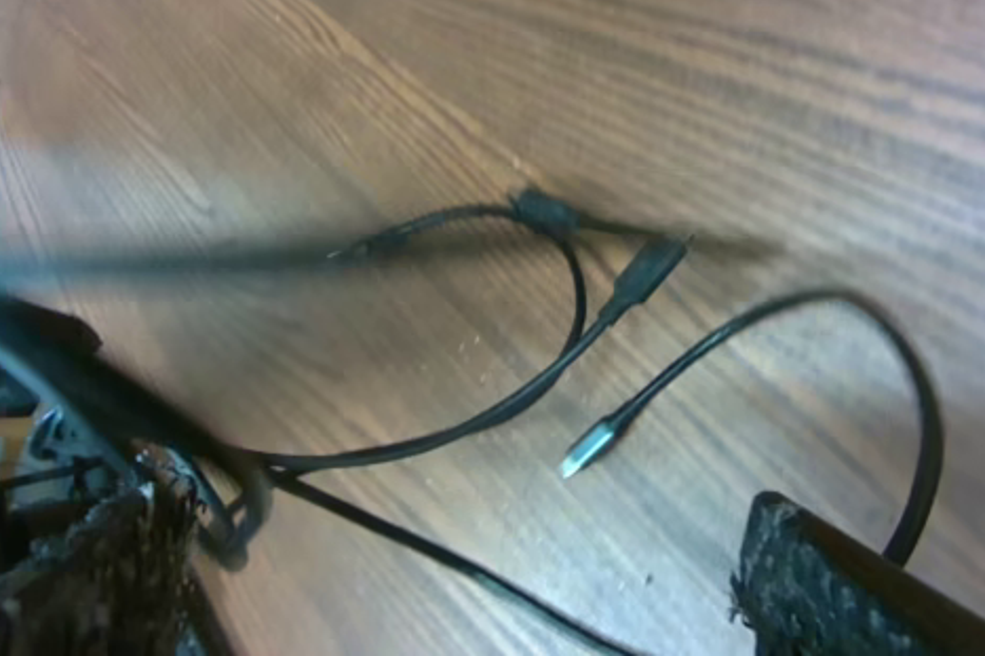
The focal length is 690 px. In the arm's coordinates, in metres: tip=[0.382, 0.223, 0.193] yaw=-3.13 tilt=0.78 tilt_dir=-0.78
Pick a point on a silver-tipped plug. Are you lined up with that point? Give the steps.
Silver-tipped plug: at (593, 444)
Spot straight below the gripper: (778, 408)
Gap right in the picture: about -0.078 m
Gap up in the picture: about -0.020 m
Picture right, in the arm's axes = (cos(yaw), sin(yaw)) = (cos(-3.13), sin(-3.13)) = (-1.000, -0.012)
Picture up, in the arm's axes = (-sin(yaw), cos(yaw)) = (0.012, -1.000)
Move = gap right * picture right + gap up * picture up = -0.078 * (-1.000, -0.012) + (-0.020) * (0.012, -1.000) = (0.078, 0.021) m
Goal = tip + move = (0.382, 0.223) + (0.078, 0.021) = (0.460, 0.244) m
Length of the move = sqrt(0.078^2 + 0.021^2) = 0.081 m
Lined up (within 0.02 m)? 0.081 >= 0.02, so no
